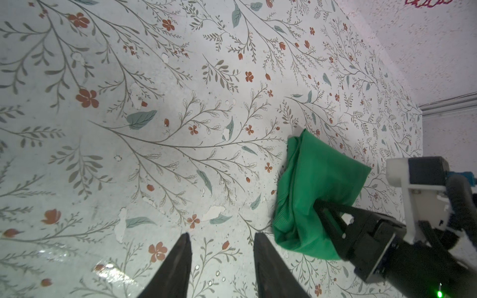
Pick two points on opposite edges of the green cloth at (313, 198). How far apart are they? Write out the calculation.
True size ≈ 15.9 cm
Opposite edges: (295, 251), (331, 148)
Size in pixels = √((331 − 295)² + (251 − 148)²) = 109 px
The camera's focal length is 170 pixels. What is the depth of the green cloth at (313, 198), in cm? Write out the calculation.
Depth = focal length × true size ÷ size in pixels = 170 × 15.9 ÷ 109 = 24.8 cm
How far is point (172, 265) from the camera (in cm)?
7.0
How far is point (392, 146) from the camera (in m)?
0.47
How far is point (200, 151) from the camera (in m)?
0.21
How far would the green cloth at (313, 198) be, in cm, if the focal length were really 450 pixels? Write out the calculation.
Depth = focal length × true size ÷ size in pixels = 450 × 15.9 ÷ 109 = 65.6 cm
